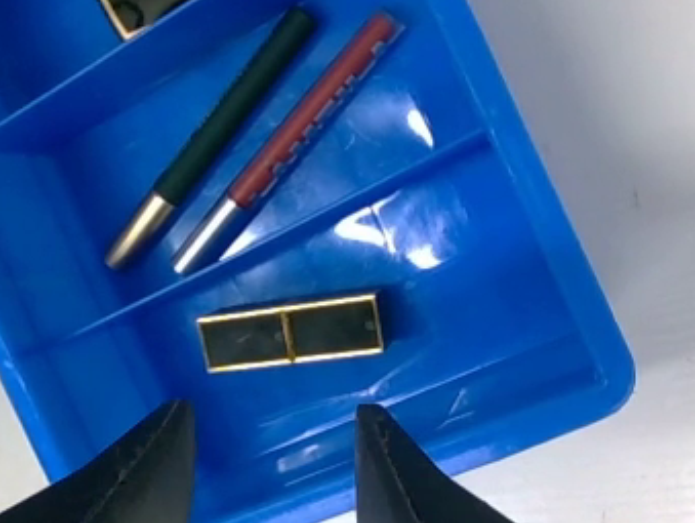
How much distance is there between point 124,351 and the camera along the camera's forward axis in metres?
0.334

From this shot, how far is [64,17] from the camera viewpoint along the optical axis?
343 mm

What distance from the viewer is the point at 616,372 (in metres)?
0.228

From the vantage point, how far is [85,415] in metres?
0.297

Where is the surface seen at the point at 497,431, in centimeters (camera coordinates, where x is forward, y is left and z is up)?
(24.0, -4.4, -5.1)

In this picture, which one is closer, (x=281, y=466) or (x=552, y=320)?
(x=552, y=320)

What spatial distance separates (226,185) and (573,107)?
13.7 centimetres

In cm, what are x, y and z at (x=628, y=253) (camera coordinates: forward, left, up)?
(30.5, -10.4, 0.3)

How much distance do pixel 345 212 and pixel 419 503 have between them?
0.222 m

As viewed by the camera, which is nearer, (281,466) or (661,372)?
(661,372)

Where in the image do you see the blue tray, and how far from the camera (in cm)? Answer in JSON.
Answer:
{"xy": [491, 271], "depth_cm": 31.1}

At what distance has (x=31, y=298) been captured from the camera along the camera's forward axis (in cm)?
29.8

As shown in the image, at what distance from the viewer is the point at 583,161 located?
30.5 cm

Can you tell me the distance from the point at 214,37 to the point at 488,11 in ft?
0.340

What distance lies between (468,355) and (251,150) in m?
0.119

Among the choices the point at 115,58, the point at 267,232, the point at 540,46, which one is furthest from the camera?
the point at 267,232

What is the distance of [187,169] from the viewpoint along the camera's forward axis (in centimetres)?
32.3

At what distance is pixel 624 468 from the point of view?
0.312 metres
